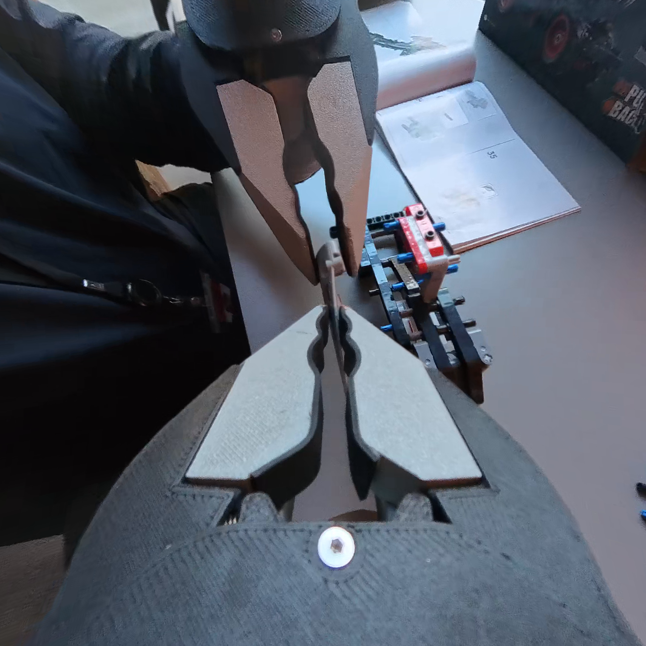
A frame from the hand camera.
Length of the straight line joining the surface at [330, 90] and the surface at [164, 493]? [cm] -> 17.9cm
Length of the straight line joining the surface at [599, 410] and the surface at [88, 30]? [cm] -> 52.8cm
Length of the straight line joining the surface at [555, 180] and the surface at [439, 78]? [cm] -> 16.9cm
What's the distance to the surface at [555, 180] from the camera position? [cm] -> 28.6cm
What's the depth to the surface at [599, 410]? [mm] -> 203mm
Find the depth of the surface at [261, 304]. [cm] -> 26.4cm
